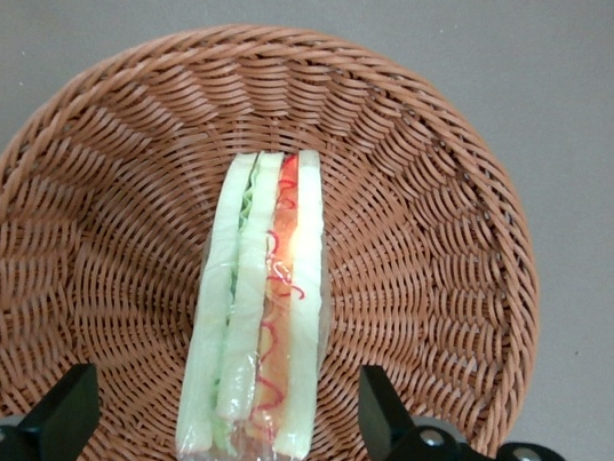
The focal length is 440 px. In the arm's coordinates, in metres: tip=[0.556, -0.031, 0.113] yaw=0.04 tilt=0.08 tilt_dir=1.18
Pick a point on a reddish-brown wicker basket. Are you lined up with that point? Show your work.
Reddish-brown wicker basket: at (68, 212)
Where the gripper would land: (232, 371)
Gap right in the image: about -0.093 m
Gap up in the image: about 0.055 m
Image right, in the arm's axes = (cos(yaw), sin(yaw)) = (cos(0.04), sin(0.04)) = (0.999, 0.040)
Image up, in the arm's axes = (-sin(yaw), cos(yaw)) = (-0.040, 0.999)
Move = gap right * image right + gap up * image up = -0.093 * (0.999, 0.040) + 0.055 * (-0.040, 0.999) = (-0.095, 0.051) m
Goal = tip + move = (0.556, -0.031) + (-0.095, 0.051) = (0.461, 0.020) m
Length of the move = sqrt((-0.095)^2 + 0.051^2) = 0.108 m
Lined up (within 0.02 m)? 0.108 >= 0.02, so no
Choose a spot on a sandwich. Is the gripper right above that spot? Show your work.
Sandwich: at (260, 315)
Where the gripper would land: (232, 371)
Gap right in the image: about 0.011 m
Gap up in the image: about 0.019 m
Image right, in the arm's axes = (cos(yaw), sin(yaw)) = (cos(0.04), sin(0.04)) = (0.999, 0.040)
Image up, in the arm's axes = (-sin(yaw), cos(yaw)) = (-0.040, 0.999)
Move = gap right * image right + gap up * image up = 0.011 * (0.999, 0.040) + 0.019 * (-0.040, 0.999) = (0.010, 0.019) m
Goal = tip + move = (0.556, -0.031) + (0.010, 0.019) = (0.566, -0.012) m
Length of the move = sqrt(0.010^2 + 0.019^2) = 0.021 m
Lined up (within 0.02 m)? 0.021 >= 0.02, so no
